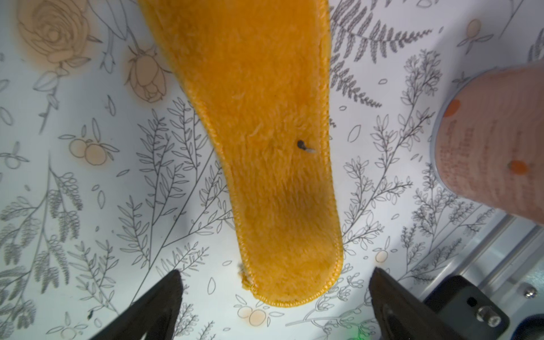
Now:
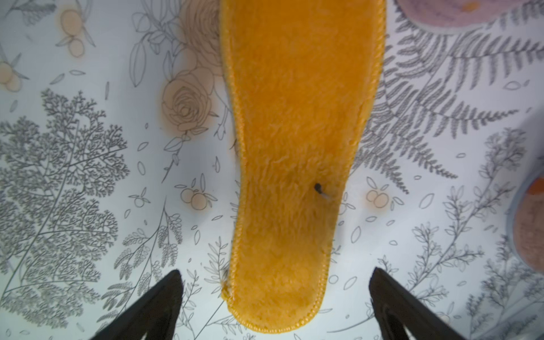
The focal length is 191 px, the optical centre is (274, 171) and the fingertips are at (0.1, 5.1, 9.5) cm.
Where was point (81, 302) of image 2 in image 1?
out of view
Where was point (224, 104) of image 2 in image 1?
[107, 27]
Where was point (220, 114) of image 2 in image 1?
[104, 38]
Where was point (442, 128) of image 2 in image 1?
[362, 51]
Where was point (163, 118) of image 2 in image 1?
[24, 45]
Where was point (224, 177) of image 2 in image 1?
[122, 121]
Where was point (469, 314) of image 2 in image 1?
[404, 246]
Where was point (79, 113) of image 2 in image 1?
out of view
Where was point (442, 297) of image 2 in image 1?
[378, 232]
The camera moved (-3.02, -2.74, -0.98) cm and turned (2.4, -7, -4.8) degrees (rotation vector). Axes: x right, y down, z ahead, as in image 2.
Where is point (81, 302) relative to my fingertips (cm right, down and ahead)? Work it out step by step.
In image 1: out of view, so can't triangulate
Estimated depth ~ 12.9 cm
Right of the camera ~ -13.2 cm
Down from the camera ~ 8.3 cm
From the fingertips = (right, down, depth) - fingertips = (-13.2, 8.3, 12.9) - (0.1, 5.1, 9.5) = (-13.3, 3.2, 3.4) cm
Would the fingertips close on that exact spot? no
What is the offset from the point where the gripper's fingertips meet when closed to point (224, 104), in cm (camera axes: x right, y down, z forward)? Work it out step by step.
In image 1: (107, 27)
Lens distortion: small
With the camera's turn undone = (107, 27) rotated by (-2.4, 7, 4.8) degrees = (159, 40)
Shift in x = 159 - 224 = -65 px
Pixels from centre = 159 - 274 = -115 px
Depth = (focal length * move right - pixels from centre * move ahead) / shift = (191 * (-3.02) - (-115) * (-0.98)) / (-65) = (-576.82 - 112.7) / (-65) = -689.52 / (-65) = 10.6 cm
Right of the camera ~ -2.8 cm
Down from the camera ~ -3.5 cm
From the fingertips = (right, down, depth) - fingertips = (-2.8, -3.5, 10.6) - (0.1, 5.1, 9.5) = (-2.9, -8.6, 1.1) cm
Would the fingertips close on that exact spot? no
